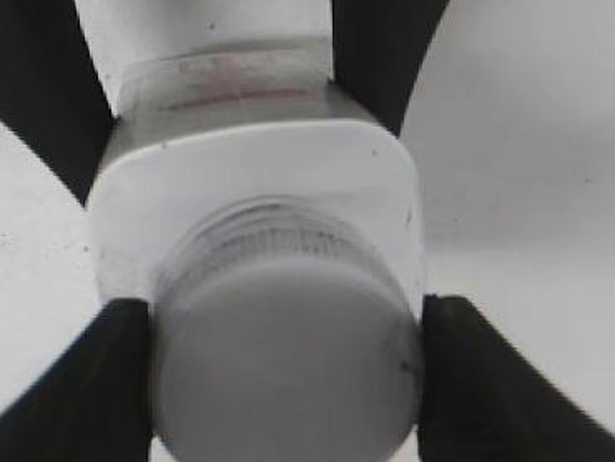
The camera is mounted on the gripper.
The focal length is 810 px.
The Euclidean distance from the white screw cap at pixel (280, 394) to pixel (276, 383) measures 0.2 cm.
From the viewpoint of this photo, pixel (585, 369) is 26.6 cm away.
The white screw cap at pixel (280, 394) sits 11.5 cm from the camera.
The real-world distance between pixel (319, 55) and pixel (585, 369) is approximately 13.3 cm.
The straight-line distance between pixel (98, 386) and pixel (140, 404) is 1.8 cm.
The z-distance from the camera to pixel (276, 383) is 11.5 cm.
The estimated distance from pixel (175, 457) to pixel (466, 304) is 4.6 cm.
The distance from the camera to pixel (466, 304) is 11.6 cm.
